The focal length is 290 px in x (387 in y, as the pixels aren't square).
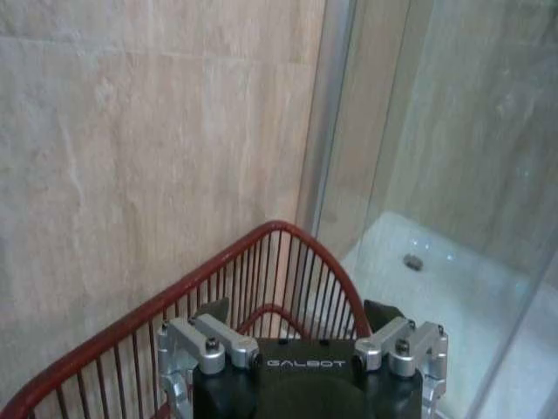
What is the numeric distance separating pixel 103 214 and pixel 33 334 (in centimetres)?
8.3

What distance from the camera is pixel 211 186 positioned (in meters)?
0.331

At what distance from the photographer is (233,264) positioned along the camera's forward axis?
1.319 ft

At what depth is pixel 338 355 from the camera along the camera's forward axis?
127 mm

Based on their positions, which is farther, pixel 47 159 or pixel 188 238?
pixel 188 238

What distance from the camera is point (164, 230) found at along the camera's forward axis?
29.3cm

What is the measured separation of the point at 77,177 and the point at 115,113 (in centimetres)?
4.6

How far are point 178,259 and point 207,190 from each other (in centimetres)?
6.7

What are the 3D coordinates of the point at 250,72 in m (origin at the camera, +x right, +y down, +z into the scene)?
(-0.035, -0.124, 0.329)

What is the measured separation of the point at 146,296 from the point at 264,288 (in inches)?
7.97

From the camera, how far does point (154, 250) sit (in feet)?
0.950

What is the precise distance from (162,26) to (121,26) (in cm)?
3.4

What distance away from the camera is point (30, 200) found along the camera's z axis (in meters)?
0.191

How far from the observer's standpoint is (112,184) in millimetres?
234

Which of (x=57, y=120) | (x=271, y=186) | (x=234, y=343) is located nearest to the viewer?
(x=234, y=343)

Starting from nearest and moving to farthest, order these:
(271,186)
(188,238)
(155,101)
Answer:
(155,101)
(188,238)
(271,186)

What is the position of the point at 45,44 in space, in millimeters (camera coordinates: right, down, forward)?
(-146, -79, 176)

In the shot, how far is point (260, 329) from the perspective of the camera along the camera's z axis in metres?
0.491

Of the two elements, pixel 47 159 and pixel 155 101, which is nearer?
pixel 47 159

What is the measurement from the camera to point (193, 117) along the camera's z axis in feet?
0.925

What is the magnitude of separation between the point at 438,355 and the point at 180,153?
0.816ft

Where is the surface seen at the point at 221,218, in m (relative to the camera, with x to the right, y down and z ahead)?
(-0.076, 0.004, 0.361)

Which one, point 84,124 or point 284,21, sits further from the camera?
point 284,21
